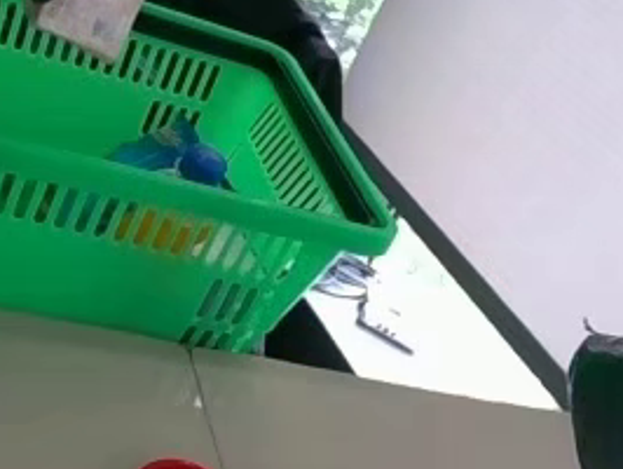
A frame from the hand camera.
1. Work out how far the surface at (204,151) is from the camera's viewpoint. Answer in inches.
27.8 in
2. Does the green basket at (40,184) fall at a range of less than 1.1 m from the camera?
yes
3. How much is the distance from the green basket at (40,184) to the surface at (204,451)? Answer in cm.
17.5 cm
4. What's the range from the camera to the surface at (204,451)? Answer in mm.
515 mm
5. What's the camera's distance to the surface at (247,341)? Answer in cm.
62.0 cm
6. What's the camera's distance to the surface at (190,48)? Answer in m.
0.781 m
